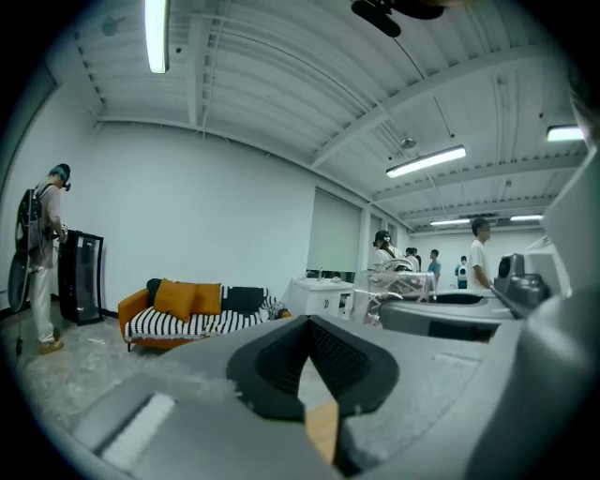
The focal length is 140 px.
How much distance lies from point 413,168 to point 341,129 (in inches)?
42.97

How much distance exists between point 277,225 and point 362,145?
5.602 feet

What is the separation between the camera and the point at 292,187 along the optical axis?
2171 millimetres

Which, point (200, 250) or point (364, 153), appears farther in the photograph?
point (364, 153)

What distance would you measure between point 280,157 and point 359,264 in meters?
2.66

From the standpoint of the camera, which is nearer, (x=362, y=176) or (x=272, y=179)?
(x=272, y=179)

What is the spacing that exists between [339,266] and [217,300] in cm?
222.4

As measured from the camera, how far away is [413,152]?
1.55 metres

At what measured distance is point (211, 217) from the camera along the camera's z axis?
1.58 metres

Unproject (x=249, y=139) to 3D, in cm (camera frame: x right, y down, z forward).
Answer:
(-74.8, -146.3, 163.6)

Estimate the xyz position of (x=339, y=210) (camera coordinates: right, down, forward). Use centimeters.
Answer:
(75.6, -71.5, 288.5)

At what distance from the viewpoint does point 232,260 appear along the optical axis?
1.70 meters

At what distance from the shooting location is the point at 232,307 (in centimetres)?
154.0

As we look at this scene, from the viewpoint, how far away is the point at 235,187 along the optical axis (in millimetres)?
1732

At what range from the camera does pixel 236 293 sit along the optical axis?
5.355 feet

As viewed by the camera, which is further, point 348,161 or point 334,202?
point 334,202

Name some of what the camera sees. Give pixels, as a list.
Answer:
- tabletop (322, 428)

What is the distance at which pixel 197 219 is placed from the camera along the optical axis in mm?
1486
